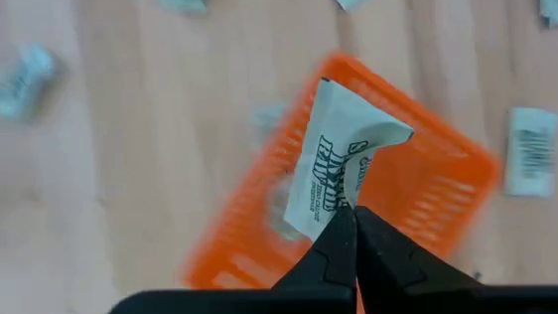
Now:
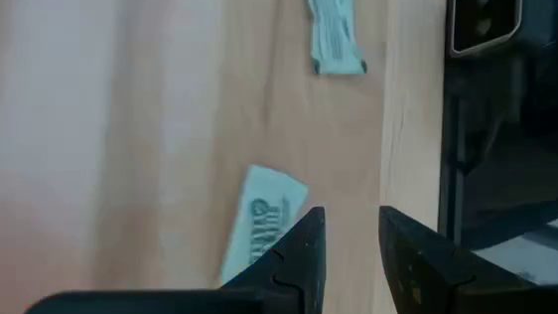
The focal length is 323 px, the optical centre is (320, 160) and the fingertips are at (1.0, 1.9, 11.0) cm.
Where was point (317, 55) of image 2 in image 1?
[546, 12]
